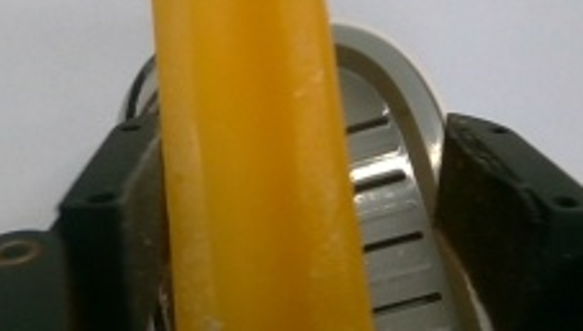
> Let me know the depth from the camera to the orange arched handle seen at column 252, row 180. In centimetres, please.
9.0 centimetres
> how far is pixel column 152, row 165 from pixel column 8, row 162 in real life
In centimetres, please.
10.9 centimetres
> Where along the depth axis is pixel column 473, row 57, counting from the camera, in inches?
8.4 inches
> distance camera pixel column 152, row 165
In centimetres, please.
9.1 centimetres
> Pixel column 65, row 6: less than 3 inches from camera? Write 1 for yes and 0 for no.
0
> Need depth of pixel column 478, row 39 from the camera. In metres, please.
0.216 metres
